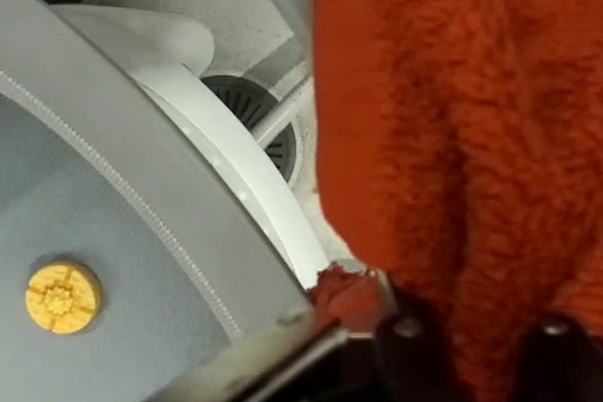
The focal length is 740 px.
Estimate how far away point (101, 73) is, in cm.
26.0
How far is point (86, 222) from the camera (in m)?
0.730
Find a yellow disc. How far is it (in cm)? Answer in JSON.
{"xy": [65, 293], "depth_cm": 72.5}
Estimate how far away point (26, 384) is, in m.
0.771
